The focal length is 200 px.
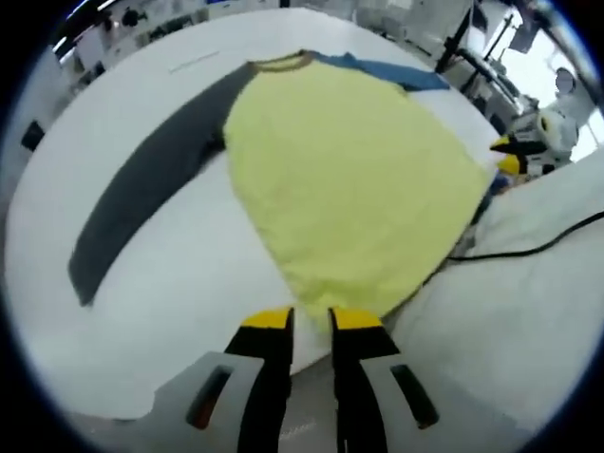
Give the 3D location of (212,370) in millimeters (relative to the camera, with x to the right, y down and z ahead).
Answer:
(-33, 53, 54)

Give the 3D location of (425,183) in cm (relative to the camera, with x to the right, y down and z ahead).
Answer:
(15.8, -5.4, 21.9)

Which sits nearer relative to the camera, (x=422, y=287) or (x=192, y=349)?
(x=192, y=349)

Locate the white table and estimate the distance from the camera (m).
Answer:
[178,312], 0.147 m

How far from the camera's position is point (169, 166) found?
195 mm

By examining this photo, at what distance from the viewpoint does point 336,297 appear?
16.6 cm

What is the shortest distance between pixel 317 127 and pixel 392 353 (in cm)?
24.1

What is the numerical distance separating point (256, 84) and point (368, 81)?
0.668 ft

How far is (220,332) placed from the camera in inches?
5.78

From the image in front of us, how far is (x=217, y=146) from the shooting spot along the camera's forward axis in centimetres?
21.1

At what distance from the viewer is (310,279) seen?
16.9 cm

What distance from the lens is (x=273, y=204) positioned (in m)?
0.190

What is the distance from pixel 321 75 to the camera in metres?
0.280

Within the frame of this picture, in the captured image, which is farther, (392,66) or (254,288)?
(392,66)

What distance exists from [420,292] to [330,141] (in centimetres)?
20.0

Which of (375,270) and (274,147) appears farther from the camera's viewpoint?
(274,147)

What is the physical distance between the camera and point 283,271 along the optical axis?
0.171 metres

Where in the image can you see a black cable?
[515, 254]

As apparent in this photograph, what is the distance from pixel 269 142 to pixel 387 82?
11.51 inches
